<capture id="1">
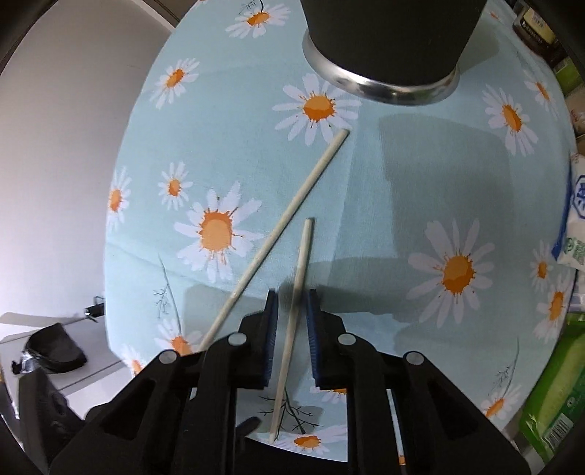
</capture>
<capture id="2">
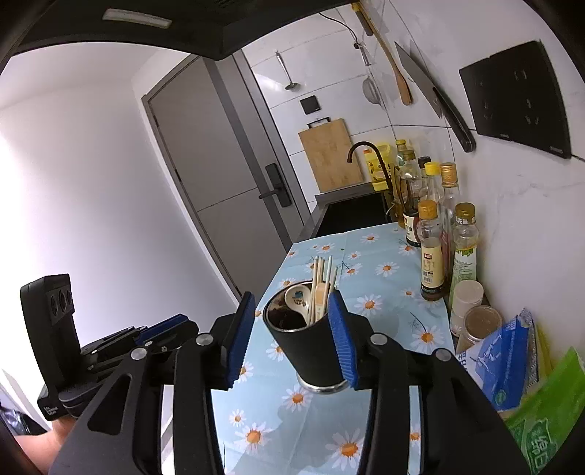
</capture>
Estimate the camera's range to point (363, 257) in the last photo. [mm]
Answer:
625 mm
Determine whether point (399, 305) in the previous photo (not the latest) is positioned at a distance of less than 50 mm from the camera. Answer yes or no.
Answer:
no
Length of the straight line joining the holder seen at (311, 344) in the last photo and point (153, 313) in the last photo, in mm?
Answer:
1405 mm
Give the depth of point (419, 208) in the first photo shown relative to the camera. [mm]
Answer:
111 mm
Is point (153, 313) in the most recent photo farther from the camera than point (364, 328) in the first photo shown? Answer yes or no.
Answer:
yes
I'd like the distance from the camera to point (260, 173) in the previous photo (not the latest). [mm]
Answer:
133 mm
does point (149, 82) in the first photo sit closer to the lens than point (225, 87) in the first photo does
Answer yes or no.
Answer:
no
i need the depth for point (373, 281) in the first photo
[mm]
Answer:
120 mm
